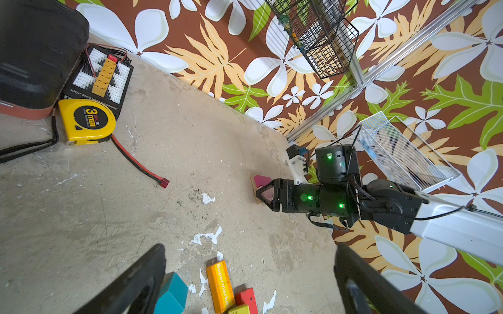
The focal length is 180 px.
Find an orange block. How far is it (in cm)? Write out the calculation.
Location: (219, 280)
Edge pixels: (210, 289), (231, 285)
Apparent size = √((231 - 210)² + (289 - 285)²) = 21 px
Actual size ≈ 3.1 cm
Distance from the camera = focal length × actual size / apparent size = 180 × 3.1 / 21 = 26.6 cm
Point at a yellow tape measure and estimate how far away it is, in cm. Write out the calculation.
Location: (88, 118)
Edge pixels: (85, 99), (91, 143)
Apparent size = √((91 - 85)² + (143 - 99)²) = 44 px
Actual size ≈ 5.8 cm
Distance from the camera = focal length × actual size / apparent size = 180 × 5.8 / 44 = 23.7 cm
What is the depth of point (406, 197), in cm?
26.6
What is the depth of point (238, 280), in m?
0.306
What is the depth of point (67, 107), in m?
0.227
